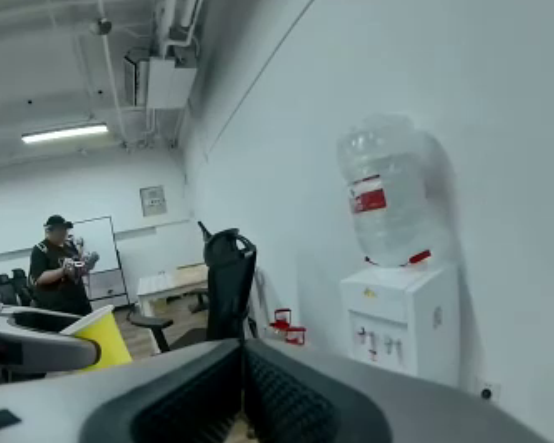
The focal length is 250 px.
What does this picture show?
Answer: It shows a white-walled room with a water dispenser, a black office chair and a person in dark clothes standing in the background, seen past the gripper at the bottom.
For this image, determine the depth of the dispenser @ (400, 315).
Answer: 0.66 meters
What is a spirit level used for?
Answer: A spirit level is used to check whether a surface is perfectly horizontal or vertical.
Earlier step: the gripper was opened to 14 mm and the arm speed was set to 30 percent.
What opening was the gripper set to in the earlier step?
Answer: 14 mm
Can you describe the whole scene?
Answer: The view is tilted and looks across a room with white walls, exposed pipes and a lit ceiling lamp. A water dispenser with a large clear bottle stands against the wall on the right, and a black office chair is near the middle. On the left, a person in a dark cap and dark clothes stands near a whiteboard, with something bright yellow in front of them.
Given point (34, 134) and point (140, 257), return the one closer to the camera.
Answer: point (34, 134)
